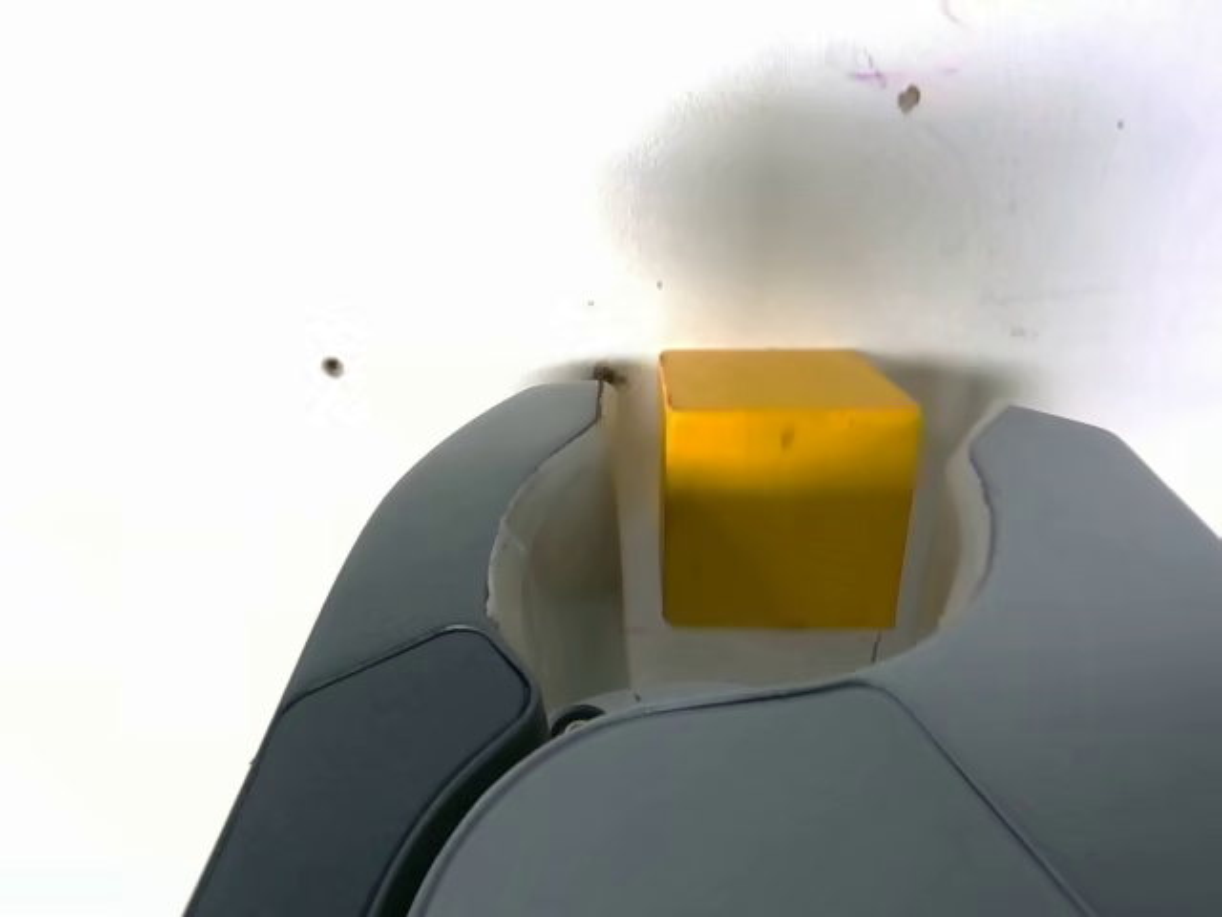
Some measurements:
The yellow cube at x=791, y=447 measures 4.1 cm across.
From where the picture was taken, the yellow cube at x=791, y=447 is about 12.1 cm away.
